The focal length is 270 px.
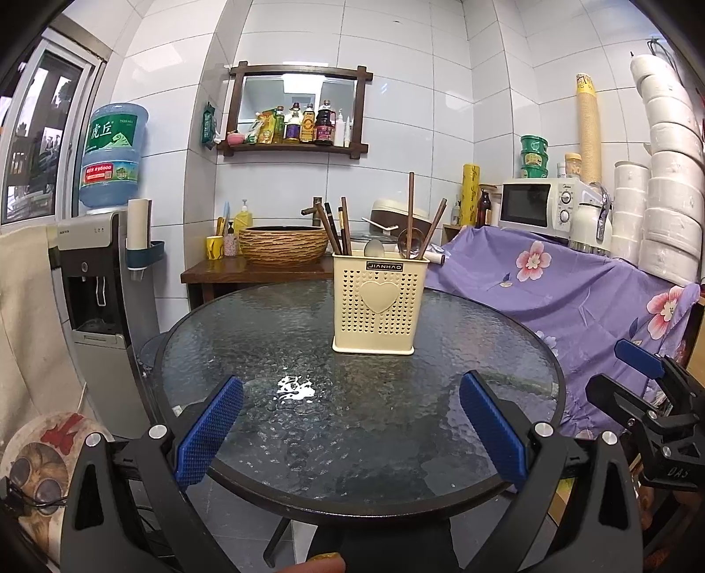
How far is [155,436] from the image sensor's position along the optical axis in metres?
0.062

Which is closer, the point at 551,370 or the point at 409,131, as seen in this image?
the point at 551,370

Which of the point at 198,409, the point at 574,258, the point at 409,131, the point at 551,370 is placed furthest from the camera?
the point at 409,131

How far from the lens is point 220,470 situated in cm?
18.8

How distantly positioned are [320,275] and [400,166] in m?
0.852

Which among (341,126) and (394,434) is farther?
(341,126)

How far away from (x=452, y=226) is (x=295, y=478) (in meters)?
1.489

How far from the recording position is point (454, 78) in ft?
4.038

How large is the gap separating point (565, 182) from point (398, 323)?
3.082 ft

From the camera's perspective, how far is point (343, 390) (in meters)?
0.338

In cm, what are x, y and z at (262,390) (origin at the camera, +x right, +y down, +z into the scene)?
(-11.5, 12.1, 32.2)

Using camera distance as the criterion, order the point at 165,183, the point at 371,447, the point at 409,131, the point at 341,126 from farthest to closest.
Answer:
1. the point at 409,131
2. the point at 341,126
3. the point at 165,183
4. the point at 371,447

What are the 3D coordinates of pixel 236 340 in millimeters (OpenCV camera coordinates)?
(-205, 78, 447)

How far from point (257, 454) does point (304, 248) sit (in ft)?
2.809

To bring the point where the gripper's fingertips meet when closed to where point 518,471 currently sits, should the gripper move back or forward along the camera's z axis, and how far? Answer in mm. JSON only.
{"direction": "back", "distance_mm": 75}

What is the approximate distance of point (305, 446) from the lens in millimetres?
240

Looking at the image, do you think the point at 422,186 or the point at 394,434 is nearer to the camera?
the point at 394,434

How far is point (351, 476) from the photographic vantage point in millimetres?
207

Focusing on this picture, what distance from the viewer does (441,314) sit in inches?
24.78

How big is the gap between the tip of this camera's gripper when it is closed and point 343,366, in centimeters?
27.6

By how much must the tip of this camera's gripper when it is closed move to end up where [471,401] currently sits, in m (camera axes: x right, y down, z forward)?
(0.049, 0.008, -0.033)

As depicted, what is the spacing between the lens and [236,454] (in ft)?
0.706

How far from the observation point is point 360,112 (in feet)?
3.954

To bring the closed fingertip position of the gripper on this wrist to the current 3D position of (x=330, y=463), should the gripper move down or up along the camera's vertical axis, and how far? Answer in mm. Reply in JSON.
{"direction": "down", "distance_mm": 123}

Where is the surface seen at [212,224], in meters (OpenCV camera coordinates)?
(-0.715, -0.369, 1.218)

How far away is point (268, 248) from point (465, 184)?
1.093 meters

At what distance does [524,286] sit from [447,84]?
4.487 feet
